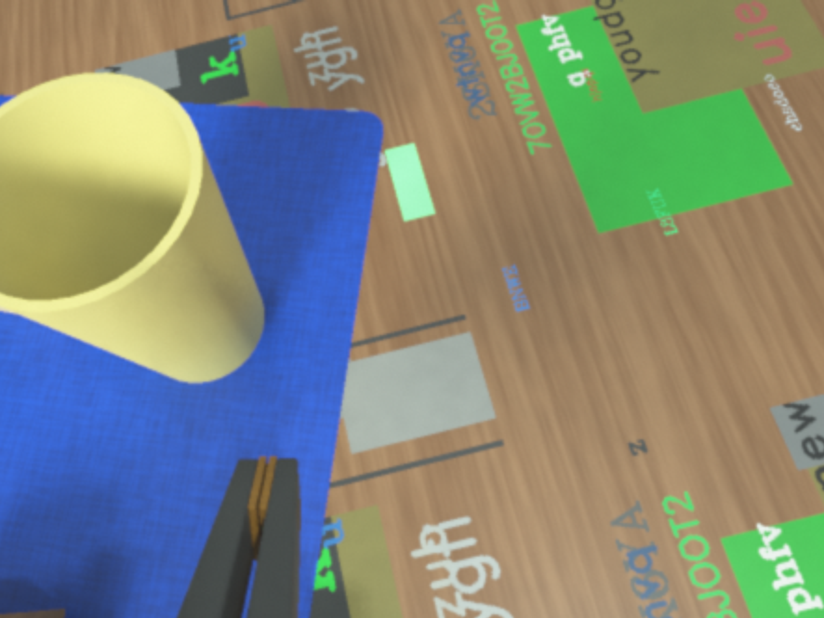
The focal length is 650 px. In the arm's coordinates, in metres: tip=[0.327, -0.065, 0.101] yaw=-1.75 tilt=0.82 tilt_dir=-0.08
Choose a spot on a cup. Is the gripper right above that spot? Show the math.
Cup: pixel (93, 218)
Where the gripper would land if lowered straight down: (324, 509)
Error right in the image ≈ -0.073 m
Error up in the image ≈ 0.095 m
Image right, in the arm's axes = (cos(yaw), sin(yaw)) = (cos(-1.75), sin(-1.75)) = (-0.178, -0.984)
Image up, in the arm's axes = (-sin(yaw), cos(yaw)) = (0.984, -0.178)
Move = error right * image right + error up * image up = -0.073 * (-0.178, -0.984) + 0.095 * (0.984, -0.178) = (0.106, 0.055) m
Goal = tip + move = (0.327, -0.065) + (0.106, 0.055) = (0.433, -0.010) m
Length of the move = sqrt(0.106^2 + 0.055^2) = 0.119 m
Lined up (within 0.02 m)? 0.119 >= 0.02, so no
